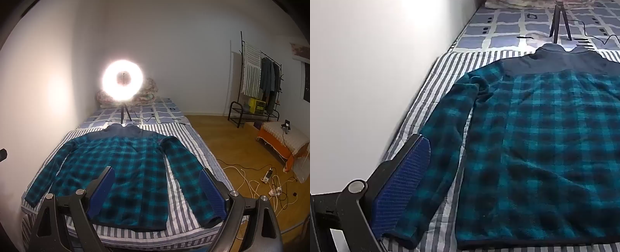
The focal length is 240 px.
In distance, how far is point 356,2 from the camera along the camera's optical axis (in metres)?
0.396

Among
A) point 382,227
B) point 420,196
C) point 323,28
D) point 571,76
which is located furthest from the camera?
point 571,76

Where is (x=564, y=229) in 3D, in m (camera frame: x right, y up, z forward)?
(0.153, -0.184, 0.349)

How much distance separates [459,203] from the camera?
42.7cm

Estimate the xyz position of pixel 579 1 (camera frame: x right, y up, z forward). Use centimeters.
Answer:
(72.6, 79.8, 123.6)

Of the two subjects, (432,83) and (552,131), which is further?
(432,83)

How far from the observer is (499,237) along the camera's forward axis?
35.5 cm

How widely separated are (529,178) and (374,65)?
0.409 metres

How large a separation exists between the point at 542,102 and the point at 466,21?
82.4cm

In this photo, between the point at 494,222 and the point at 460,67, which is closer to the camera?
the point at 494,222

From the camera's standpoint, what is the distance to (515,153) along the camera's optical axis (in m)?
0.491

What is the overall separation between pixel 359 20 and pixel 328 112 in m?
0.196

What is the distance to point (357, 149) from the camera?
0.468 metres

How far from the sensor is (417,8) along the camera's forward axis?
26.03 inches

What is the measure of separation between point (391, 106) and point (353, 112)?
15.7 centimetres

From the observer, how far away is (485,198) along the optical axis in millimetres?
421

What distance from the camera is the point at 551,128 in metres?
0.529

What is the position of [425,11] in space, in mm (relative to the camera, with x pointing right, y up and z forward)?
(-149, 371, 716)

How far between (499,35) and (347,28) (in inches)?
30.83

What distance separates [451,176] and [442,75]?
16.04 inches

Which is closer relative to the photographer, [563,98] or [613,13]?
[563,98]

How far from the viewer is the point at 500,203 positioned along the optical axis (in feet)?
1.331

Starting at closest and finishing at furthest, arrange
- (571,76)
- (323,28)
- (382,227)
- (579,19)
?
(382,227) < (323,28) < (571,76) < (579,19)
